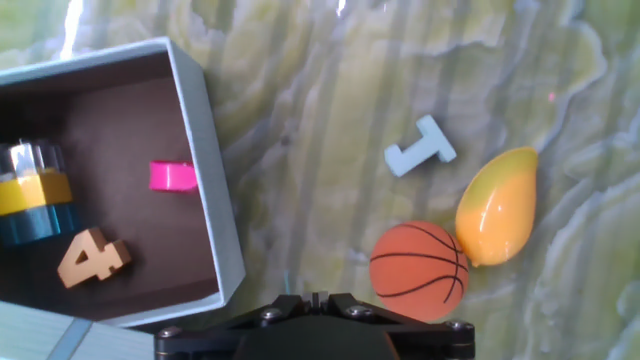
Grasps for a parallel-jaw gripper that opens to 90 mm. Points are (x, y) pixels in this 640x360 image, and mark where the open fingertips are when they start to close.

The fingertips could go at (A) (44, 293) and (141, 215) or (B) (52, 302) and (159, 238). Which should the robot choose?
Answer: A

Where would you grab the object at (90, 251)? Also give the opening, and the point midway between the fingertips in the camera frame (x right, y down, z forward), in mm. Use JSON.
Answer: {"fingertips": [[55, 292], [133, 220]], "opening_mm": 71, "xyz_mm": [-154, 54, 305]}

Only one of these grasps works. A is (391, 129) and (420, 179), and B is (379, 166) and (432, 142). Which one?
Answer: A

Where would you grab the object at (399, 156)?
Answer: [[397, 124], [429, 177]]

